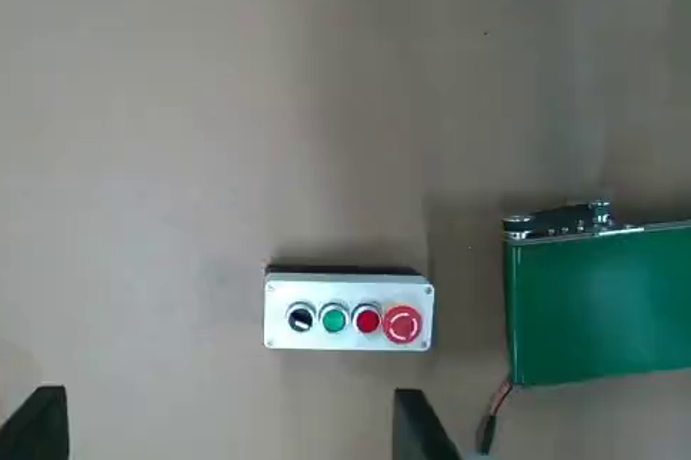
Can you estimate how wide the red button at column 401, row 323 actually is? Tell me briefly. The width of the red button at column 401, row 323 is 0.037 m.
